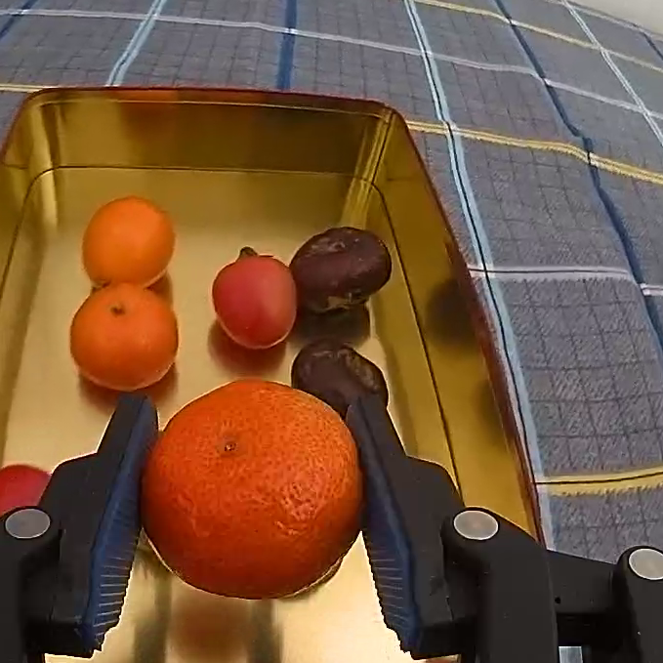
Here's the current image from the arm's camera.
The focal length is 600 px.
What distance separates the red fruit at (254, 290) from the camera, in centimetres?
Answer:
21.9 cm.
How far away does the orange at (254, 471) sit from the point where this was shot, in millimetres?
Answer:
88 mm.
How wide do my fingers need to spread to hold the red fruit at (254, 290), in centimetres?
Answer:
3.3 cm.
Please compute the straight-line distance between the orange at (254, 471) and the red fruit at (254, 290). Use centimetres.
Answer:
13.2 cm.
